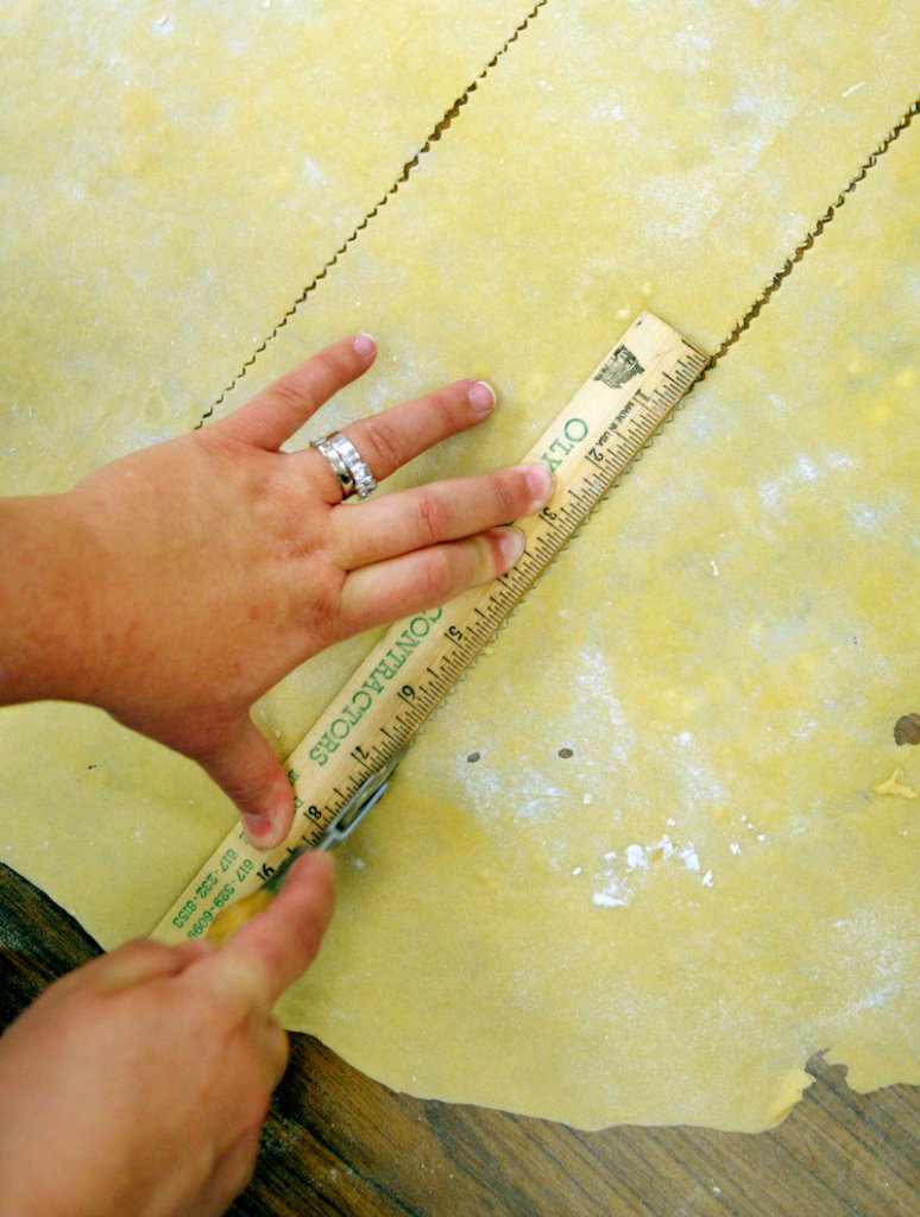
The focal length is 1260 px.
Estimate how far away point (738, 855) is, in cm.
41.1
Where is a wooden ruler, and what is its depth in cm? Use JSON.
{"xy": [455, 624], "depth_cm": 42.0}
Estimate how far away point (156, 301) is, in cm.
44.5
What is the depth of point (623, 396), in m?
0.416
